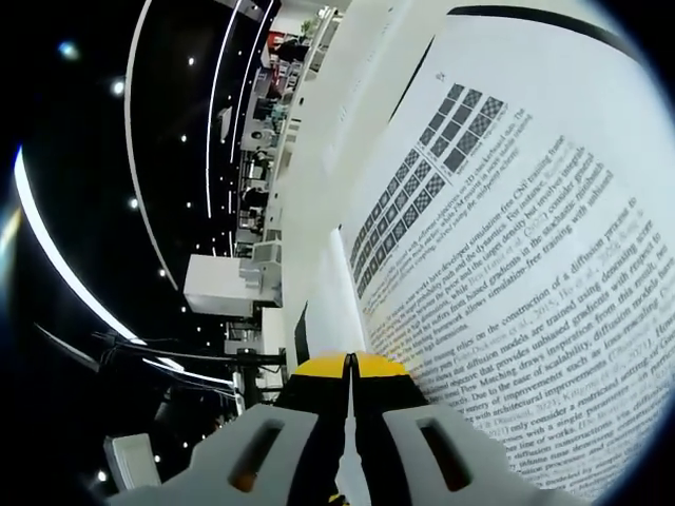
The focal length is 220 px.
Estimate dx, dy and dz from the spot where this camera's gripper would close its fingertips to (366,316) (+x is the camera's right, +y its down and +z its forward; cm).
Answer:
(0.7, -2.8, -0.3)

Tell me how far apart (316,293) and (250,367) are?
0.452m

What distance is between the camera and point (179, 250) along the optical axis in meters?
3.674

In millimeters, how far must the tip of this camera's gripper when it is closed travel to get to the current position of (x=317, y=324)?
122

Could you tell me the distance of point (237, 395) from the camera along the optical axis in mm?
384

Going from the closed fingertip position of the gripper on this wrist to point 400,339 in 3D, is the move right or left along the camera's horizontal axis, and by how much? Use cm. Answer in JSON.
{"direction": "right", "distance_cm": 2.0}

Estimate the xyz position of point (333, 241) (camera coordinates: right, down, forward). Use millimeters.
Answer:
(-11, -13, 187)

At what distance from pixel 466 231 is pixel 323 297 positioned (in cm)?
17.8

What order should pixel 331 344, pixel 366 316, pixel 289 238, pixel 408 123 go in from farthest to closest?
1. pixel 289 238
2. pixel 331 344
3. pixel 366 316
4. pixel 408 123

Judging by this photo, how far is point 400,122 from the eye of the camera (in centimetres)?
10.8

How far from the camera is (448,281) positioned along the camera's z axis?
2.85 inches

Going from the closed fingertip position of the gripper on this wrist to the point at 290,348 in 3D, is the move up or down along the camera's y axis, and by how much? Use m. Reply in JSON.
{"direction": "down", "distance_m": 0.142}

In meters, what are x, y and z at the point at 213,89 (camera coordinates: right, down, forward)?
(-2.808, -3.557, 3.020)

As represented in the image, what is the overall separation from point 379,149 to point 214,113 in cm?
574.5

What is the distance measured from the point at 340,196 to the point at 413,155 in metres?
0.132

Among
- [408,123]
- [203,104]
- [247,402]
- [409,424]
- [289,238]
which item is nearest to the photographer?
[409,424]

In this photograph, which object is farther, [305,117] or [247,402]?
[305,117]

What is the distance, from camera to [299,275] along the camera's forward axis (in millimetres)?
396

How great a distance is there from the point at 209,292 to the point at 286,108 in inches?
139.95

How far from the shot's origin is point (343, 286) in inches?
6.24

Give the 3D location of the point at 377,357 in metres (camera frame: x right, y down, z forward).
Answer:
(0.015, 0.048, 0.099)

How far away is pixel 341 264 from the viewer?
167mm

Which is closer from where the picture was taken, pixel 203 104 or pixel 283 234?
pixel 283 234

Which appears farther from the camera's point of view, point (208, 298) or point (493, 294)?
point (208, 298)

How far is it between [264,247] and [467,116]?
322.9 centimetres

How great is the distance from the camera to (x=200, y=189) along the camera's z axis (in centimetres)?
407.6

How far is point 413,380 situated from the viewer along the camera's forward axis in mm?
81
